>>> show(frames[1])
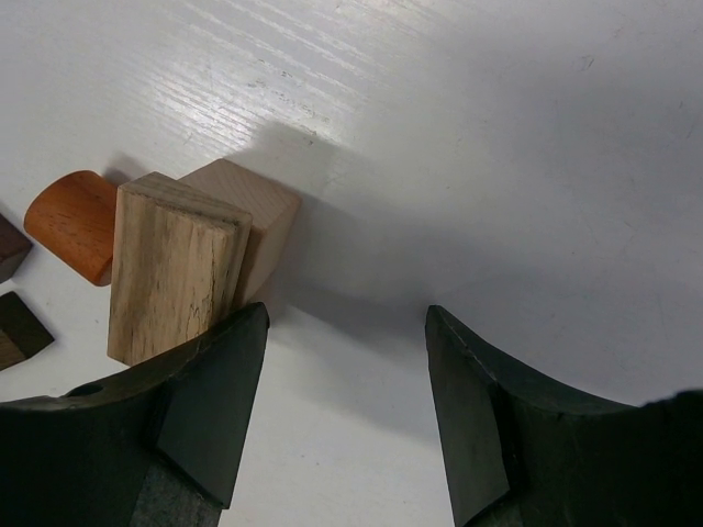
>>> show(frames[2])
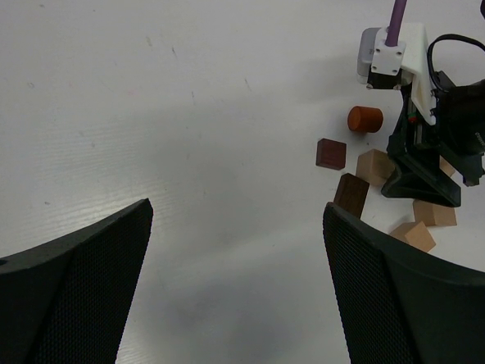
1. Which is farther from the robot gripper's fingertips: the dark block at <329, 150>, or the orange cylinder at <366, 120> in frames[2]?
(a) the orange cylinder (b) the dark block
a
